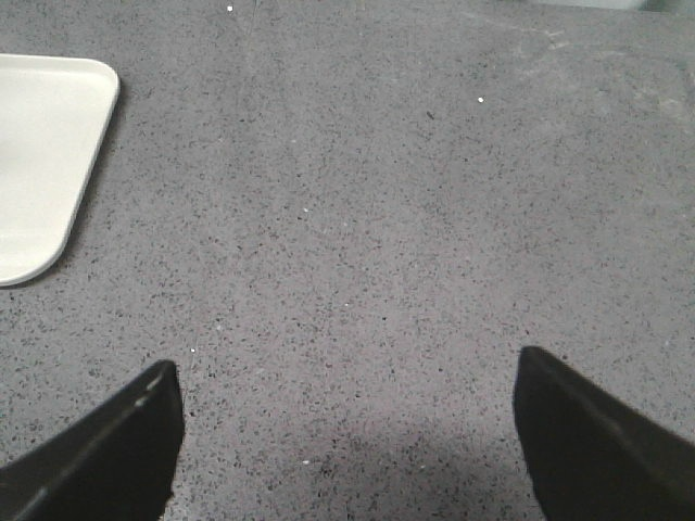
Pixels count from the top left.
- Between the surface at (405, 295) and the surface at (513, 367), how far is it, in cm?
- Approximately 8.1cm
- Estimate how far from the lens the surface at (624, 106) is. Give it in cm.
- Approximately 49.2cm
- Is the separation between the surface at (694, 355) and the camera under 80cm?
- Yes
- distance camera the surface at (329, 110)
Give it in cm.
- Approximately 46.2cm
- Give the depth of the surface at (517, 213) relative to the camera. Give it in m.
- Approximately 0.410m
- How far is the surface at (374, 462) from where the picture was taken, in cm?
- Approximately 30.0cm
